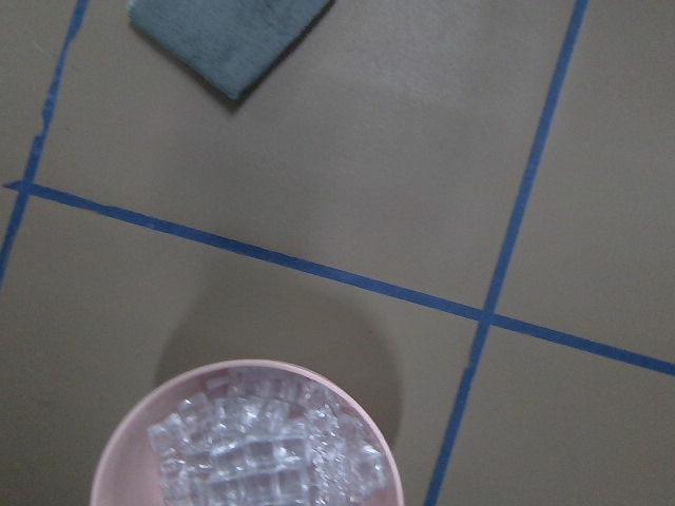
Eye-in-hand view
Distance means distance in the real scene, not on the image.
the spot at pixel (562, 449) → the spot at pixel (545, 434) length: 1.9 cm
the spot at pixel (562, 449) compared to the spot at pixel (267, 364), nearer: The spot at pixel (267, 364)
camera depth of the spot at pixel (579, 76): 40.6 cm
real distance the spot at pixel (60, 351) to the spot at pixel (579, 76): 49.2 cm
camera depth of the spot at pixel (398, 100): 40.7 cm
